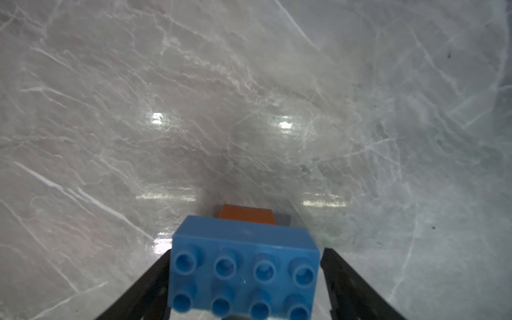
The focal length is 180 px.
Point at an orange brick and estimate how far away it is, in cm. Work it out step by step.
Location: (246, 215)
Edge pixels: (221, 211), (274, 217)
Size in pixels = sqrt((274 - 221)^2 + (217 - 211)^2) = 53 px
Physical size ≈ 3.2 cm
Distance from the camera = focal length * physical size / size in pixels = 180 * 3.2 / 53 = 10.9 cm
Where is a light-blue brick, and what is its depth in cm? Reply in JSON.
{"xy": [243, 277], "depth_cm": 7.6}
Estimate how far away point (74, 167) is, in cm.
11.1
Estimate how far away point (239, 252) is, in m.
0.076
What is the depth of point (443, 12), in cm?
10.4
